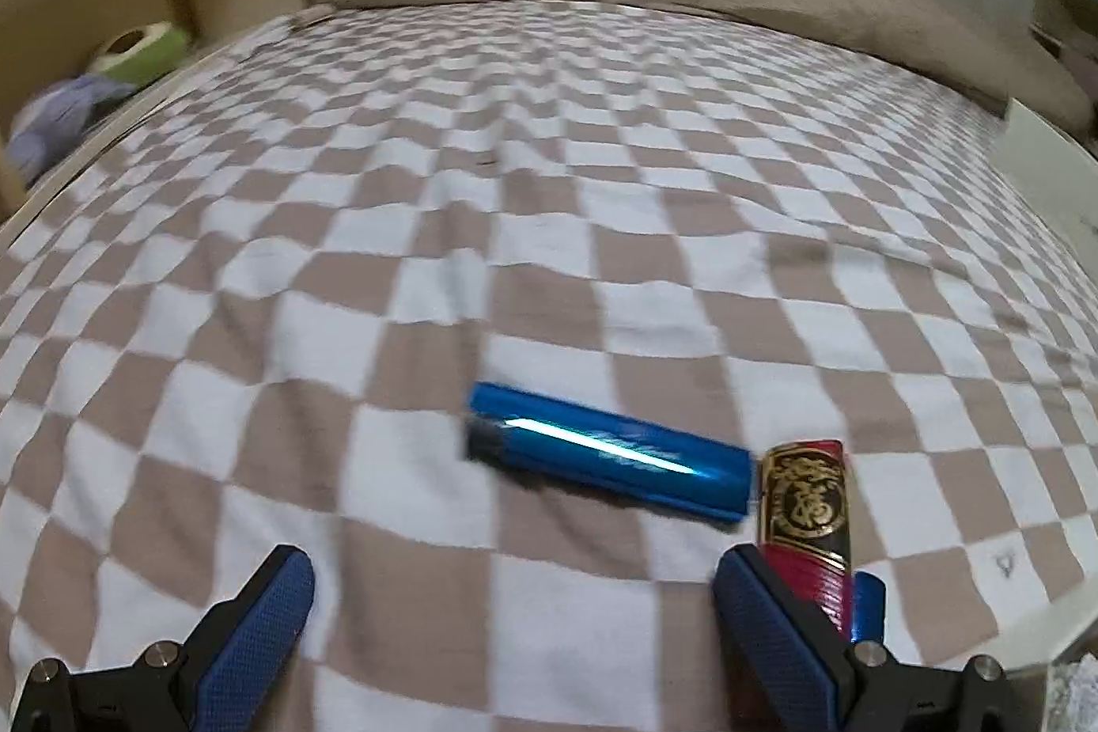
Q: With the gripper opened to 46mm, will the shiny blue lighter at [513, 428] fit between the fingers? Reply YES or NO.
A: YES
